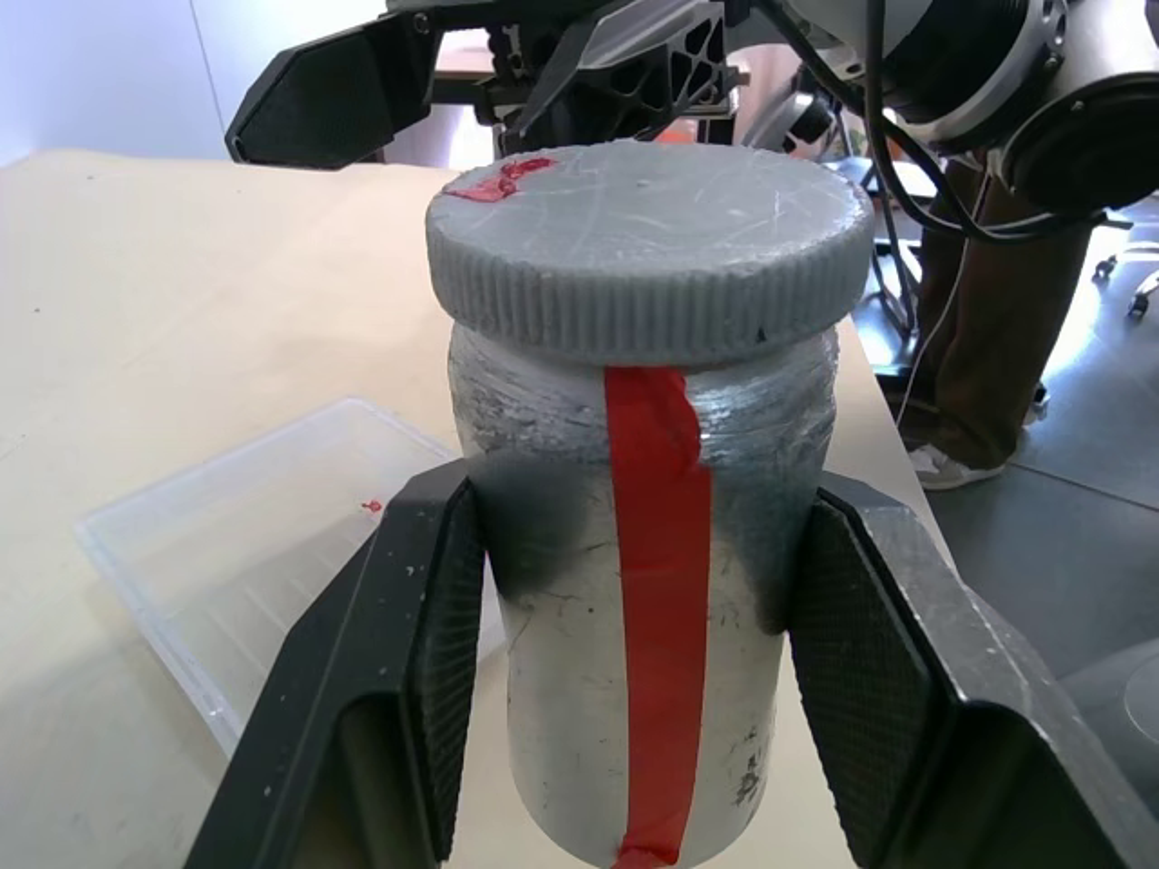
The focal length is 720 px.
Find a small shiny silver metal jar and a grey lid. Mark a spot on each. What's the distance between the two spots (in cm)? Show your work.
Small shiny silver metal jar: at (710, 263), depth: about 6.1 cm
Grey lid: at (629, 252), depth: about 6.4 cm
Gap in the image plane: about 0.7 cm
Depth gap = 6.4 - 6.1 = 0.3 cm
Distance = sqrt(gap in the image plane^2 + depth gap^2) = sqrt(0.7^2 + 0.3^2) = 0.8 cm
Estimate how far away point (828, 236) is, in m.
0.07
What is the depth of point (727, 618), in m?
0.08
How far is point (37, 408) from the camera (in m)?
0.36
